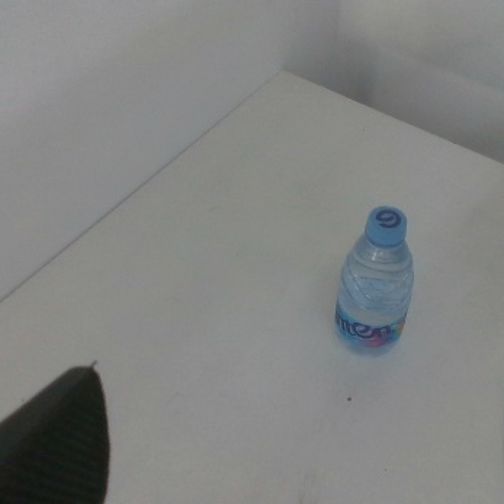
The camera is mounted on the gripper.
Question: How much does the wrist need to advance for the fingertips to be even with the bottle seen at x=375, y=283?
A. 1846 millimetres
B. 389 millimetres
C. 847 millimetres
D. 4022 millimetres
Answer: B

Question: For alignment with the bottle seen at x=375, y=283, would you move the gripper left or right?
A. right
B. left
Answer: A

